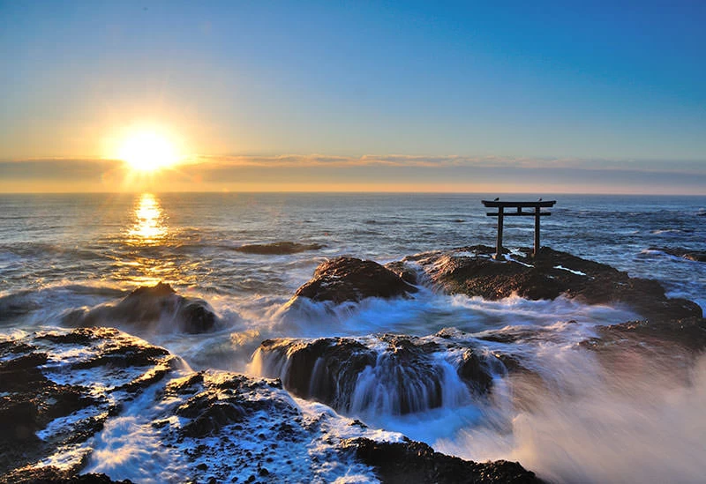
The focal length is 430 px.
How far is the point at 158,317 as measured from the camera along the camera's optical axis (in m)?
13.1

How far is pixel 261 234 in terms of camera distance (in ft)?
130

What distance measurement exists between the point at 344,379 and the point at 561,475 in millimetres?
3937

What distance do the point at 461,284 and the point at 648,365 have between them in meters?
8.02

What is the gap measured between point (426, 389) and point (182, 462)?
4546mm

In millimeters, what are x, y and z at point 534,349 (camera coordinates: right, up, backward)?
(4255, -2526, -10000)

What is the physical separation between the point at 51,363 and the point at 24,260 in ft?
66.2

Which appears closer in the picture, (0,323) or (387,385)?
(387,385)

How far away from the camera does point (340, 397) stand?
324 inches

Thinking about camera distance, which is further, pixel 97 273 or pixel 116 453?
pixel 97 273

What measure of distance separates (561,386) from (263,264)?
18.0 meters

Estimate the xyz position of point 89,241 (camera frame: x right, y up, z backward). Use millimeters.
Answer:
(-20685, 69, -33469)

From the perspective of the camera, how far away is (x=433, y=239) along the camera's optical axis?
1422 inches

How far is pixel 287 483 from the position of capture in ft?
16.5

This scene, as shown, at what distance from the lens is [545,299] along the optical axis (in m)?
14.3

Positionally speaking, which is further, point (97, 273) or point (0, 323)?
point (97, 273)

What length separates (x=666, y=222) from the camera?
51.6 meters

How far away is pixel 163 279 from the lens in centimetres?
2066

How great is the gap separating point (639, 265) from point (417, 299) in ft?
46.8

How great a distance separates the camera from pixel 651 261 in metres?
23.6

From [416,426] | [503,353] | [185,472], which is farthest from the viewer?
[503,353]

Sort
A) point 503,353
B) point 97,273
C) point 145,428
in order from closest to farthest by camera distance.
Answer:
point 145,428, point 503,353, point 97,273

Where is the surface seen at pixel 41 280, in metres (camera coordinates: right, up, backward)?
(-13.55, -1.69, -18.52)
